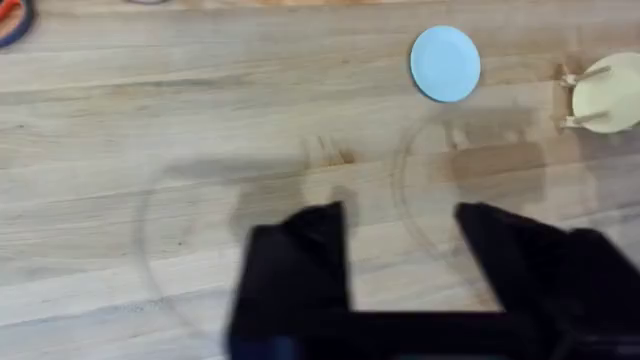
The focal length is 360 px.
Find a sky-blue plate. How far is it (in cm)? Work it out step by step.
Location: (446, 63)
Endpoints: (444, 25), (444, 102)
Size in the image = 102 - 25 = 77 px
Actual size ≈ 11.7 cm
Distance from the camera = focal length * actual size / size in the image = 360 * 11.7 / 77 = 54.7 cm
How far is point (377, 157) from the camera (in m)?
0.53
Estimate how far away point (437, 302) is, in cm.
54.3
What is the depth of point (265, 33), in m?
0.50
